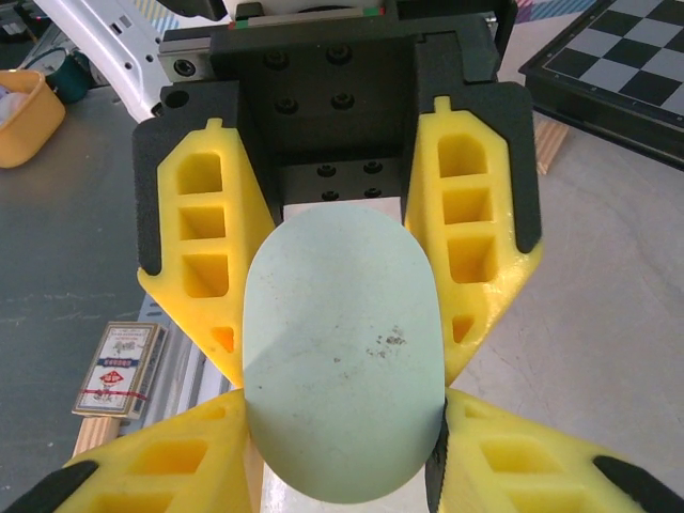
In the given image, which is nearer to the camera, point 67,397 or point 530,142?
point 530,142

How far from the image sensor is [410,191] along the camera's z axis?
0.365ft

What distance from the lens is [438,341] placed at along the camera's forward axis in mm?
83

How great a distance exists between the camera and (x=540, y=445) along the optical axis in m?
0.07

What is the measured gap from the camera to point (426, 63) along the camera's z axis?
3.91 inches

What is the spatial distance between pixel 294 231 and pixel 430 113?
41 mm

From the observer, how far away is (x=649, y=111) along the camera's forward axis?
15.19 inches

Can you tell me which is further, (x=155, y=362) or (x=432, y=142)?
(x=155, y=362)

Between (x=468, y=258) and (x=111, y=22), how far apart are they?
0.34 m

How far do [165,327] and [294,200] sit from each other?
0.32m

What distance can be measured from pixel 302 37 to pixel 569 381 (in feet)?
1.06

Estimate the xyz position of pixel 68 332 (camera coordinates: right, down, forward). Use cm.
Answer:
(-28.8, 8.1, 44.8)

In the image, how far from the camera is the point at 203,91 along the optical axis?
0.10 metres

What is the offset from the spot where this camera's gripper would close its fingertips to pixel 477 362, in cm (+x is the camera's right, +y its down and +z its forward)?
(11.3, 5.0, 24.9)

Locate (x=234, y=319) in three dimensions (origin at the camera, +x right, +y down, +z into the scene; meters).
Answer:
(-0.023, 0.013, 0.092)

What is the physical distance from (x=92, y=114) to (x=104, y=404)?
50.5 cm

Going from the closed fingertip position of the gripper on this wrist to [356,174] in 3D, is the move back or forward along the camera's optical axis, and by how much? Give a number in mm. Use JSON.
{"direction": "forward", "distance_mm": 50}

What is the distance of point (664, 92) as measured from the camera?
393 millimetres

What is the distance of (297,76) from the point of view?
0.11 m

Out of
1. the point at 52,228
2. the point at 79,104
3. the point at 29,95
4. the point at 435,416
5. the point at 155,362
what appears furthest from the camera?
the point at 79,104

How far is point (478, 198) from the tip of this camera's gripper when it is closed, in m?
0.06

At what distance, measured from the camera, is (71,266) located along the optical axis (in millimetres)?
500

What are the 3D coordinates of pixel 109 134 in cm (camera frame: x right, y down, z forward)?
(-34.4, -18.7, 63.0)

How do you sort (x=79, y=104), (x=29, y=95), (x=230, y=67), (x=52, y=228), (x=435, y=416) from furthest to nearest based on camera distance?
(x=79, y=104) > (x=29, y=95) > (x=52, y=228) > (x=230, y=67) > (x=435, y=416)

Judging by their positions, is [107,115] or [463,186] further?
[107,115]

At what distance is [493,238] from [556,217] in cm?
35.3

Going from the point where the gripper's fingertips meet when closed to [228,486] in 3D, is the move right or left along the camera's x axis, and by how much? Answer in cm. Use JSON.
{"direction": "left", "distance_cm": 1.8}
